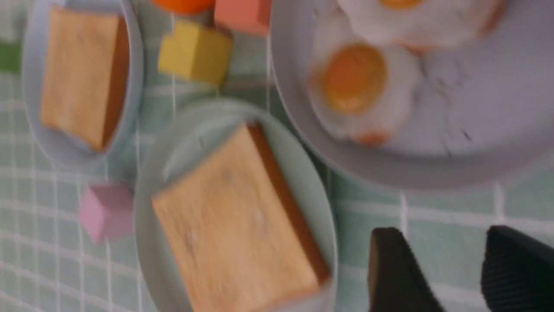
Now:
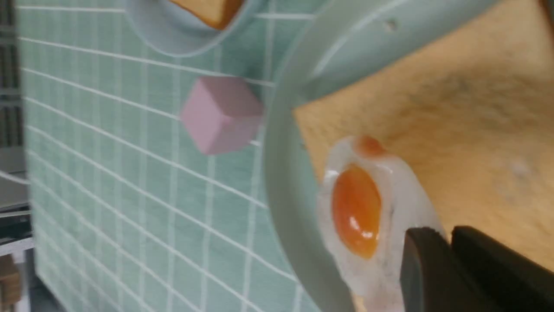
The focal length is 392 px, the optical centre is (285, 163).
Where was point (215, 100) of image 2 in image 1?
[100, 201]
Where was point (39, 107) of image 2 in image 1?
out of view
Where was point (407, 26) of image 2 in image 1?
[208, 143]
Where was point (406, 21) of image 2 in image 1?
[207, 140]
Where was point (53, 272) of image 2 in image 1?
out of view
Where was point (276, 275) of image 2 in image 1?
out of view
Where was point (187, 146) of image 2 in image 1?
[89, 240]
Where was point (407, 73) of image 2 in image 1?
[204, 171]
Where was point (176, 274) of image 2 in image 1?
out of view
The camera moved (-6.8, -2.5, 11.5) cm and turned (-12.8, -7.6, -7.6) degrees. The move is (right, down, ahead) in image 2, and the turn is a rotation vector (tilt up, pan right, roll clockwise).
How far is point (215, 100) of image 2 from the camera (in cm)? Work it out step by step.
Match in image 1: (100, 201)
Lens distortion: small
Without the rotation = (100, 201) rotated by (12.8, 7.6, 7.6) degrees = (161, 93)
Disparity in x = 161 - 215 = -54 px
Pixels from centre = 161 - 285 = -124 px
Depth = (focal length * move right - pixels from centre * move ahead) / disparity = (392 * (-6.8) - (-124) * 11.5) / (-54) = (-2665.6 - (-1426)) / (-54) = -1239.6 / (-54) = 23.0 cm
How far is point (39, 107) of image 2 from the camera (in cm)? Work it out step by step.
Match in image 1: out of view, so can't triangulate
Depth by eye ~ 54.9 cm
